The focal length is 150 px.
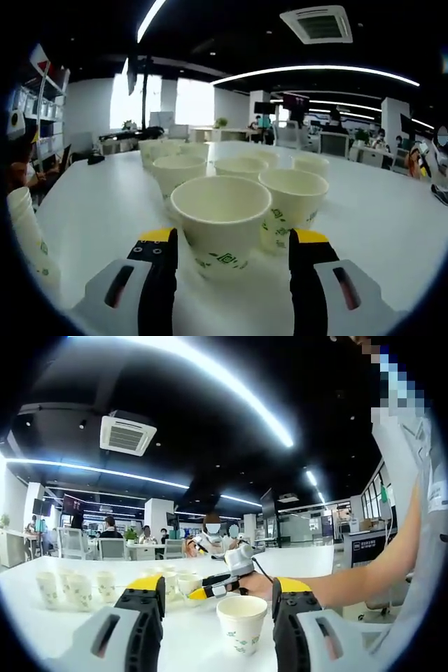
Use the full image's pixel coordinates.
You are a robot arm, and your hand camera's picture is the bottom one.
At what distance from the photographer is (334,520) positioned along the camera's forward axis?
15.889ft

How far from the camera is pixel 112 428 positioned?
1.504 meters

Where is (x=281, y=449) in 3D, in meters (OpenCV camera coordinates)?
(1.263, -1.343, 2.777)

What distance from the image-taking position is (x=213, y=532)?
5.633ft

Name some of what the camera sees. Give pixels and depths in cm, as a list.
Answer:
- white table [308,561]: 76.2 cm
- white paper cup [241,623]: 14.6 cm

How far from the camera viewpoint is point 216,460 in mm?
3234

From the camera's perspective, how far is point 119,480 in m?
3.742

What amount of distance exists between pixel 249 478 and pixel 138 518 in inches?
209.00

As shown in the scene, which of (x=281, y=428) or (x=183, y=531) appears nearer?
(x=281, y=428)

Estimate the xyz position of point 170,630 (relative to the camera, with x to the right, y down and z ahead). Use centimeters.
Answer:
(-10.4, 23.7, 20.9)

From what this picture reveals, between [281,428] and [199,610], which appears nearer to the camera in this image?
[199,610]

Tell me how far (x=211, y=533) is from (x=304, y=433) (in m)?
2.488

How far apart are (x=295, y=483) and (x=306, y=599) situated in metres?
5.228

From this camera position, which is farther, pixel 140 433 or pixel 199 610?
pixel 140 433

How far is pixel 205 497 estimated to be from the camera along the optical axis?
5.685 meters

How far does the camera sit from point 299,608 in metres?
0.063

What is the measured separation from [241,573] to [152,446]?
294.6 centimetres

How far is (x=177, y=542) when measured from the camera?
294.6 cm
